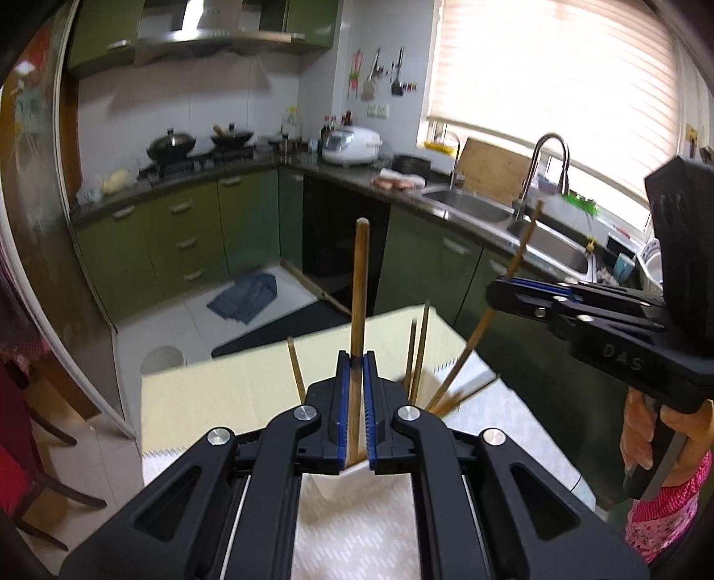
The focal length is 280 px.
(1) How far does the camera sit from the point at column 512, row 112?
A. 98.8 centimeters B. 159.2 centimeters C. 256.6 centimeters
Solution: A. 98.8 centimeters
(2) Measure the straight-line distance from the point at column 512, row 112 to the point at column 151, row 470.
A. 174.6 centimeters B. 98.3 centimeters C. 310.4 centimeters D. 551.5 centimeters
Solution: A. 174.6 centimeters
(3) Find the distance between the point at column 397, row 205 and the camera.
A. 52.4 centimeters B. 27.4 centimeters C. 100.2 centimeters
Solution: C. 100.2 centimeters
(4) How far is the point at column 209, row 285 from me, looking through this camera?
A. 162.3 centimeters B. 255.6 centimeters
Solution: A. 162.3 centimeters
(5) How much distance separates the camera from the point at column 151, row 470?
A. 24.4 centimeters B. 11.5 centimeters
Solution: A. 24.4 centimeters
